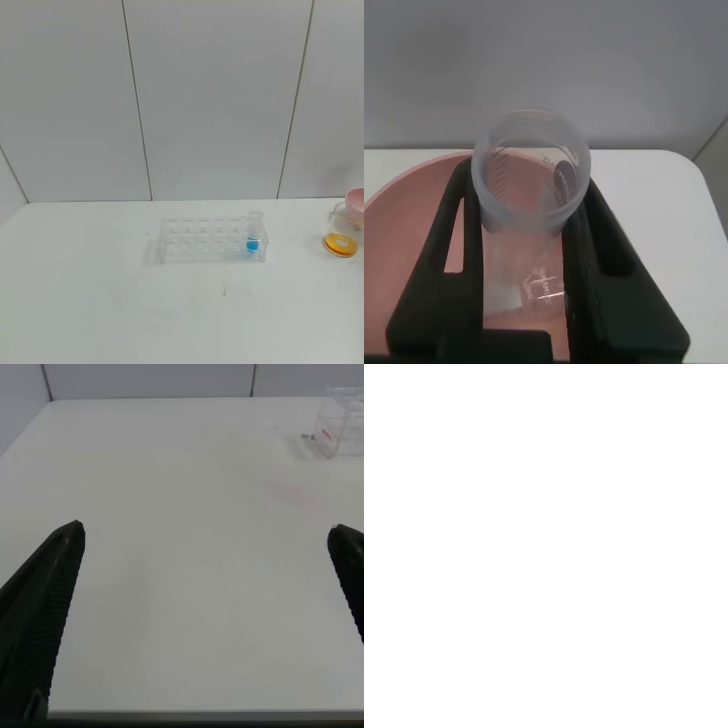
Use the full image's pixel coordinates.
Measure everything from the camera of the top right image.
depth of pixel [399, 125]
About 25.2 cm.

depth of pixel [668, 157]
About 29.9 cm.

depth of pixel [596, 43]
About 21.1 cm.

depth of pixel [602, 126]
About 27.8 cm.

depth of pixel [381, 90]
About 22.0 cm.

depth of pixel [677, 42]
About 21.8 cm.

